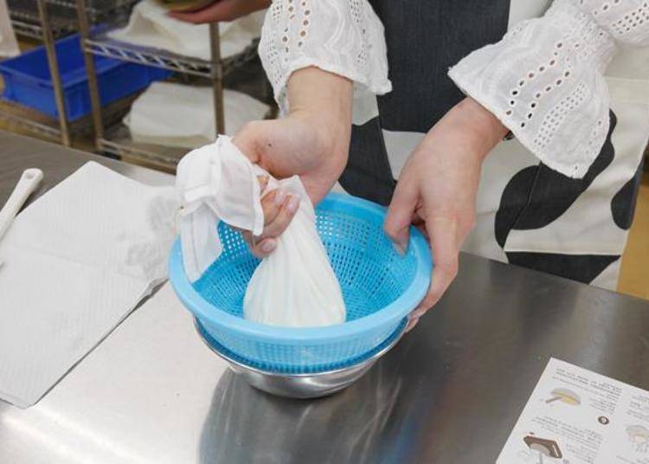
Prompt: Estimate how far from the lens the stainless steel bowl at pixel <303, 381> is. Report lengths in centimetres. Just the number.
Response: 83.6

